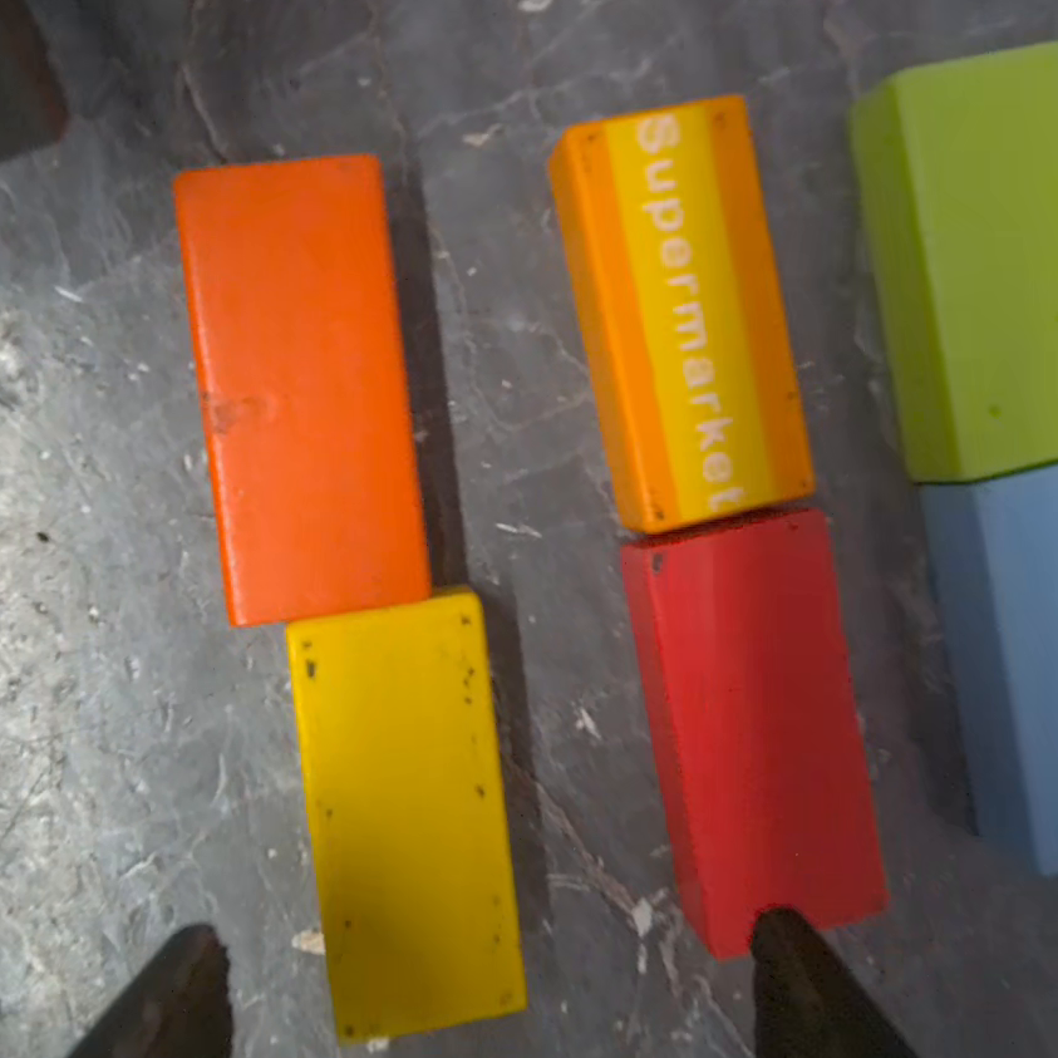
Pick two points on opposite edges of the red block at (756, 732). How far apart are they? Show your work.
Real size ≈ 3.2 cm
Edges: (654, 751), (858, 715)
Apparent size = sqrt((858 - 654)^2 + (751 - 715)^2) = 207 px
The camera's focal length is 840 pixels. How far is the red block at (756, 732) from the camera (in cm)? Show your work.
Depth = focal length * real size / apparent size = 840 * 3.2 / 207 = 13.0 cm
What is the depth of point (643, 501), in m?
0.127
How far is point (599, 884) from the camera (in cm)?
14.0
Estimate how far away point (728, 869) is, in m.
0.128
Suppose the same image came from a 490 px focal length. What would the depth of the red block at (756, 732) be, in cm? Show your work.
Depth = focal length * real size / apparent size = 490 * 3.2 / 207 = 7.6 cm
